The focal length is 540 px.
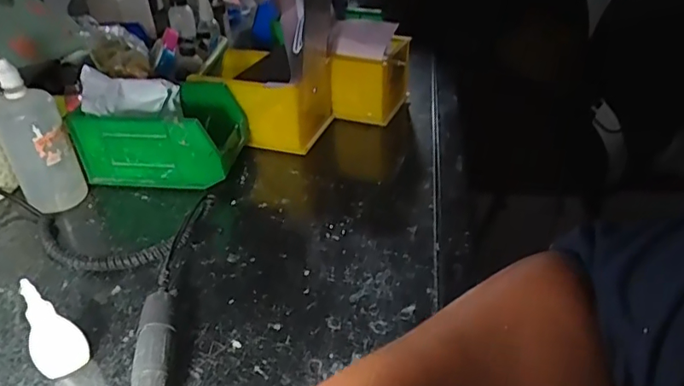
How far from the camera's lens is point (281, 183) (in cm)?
62.1

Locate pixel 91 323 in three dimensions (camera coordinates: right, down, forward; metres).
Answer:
(-0.210, 0.109, 0.454)

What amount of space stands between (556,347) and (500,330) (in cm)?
3.1

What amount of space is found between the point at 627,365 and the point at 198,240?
37.5 centimetres

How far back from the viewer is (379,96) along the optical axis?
737 mm

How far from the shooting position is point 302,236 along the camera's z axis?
53.0cm

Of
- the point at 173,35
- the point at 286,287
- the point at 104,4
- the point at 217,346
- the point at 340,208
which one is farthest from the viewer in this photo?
the point at 104,4

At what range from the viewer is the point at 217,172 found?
58.1 centimetres

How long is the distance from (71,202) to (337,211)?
295 mm

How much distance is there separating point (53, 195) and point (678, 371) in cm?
57.1

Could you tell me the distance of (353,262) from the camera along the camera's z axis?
19.55 inches

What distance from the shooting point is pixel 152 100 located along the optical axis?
61.6cm

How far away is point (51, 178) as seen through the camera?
565 mm

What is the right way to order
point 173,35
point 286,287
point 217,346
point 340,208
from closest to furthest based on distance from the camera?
point 217,346 → point 286,287 → point 340,208 → point 173,35

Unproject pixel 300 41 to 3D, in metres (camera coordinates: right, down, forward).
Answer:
(-0.044, -0.160, 0.572)

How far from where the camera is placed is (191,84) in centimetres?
64.6

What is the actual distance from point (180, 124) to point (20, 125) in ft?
0.494

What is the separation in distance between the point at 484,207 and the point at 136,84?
2.713 ft

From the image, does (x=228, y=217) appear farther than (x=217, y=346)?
Yes

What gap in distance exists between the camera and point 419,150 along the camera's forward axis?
688mm

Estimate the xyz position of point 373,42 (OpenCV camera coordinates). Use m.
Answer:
(0.040, -0.189, 0.679)

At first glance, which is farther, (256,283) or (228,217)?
(228,217)

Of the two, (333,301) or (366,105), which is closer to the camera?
(333,301)
